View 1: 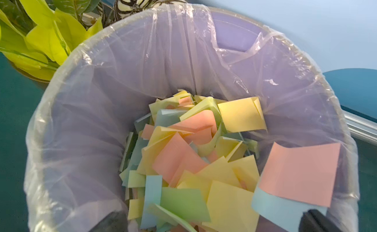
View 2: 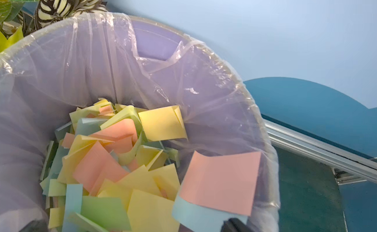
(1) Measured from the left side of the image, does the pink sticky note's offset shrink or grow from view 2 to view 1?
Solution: Grow
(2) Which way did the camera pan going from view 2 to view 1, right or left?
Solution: Left
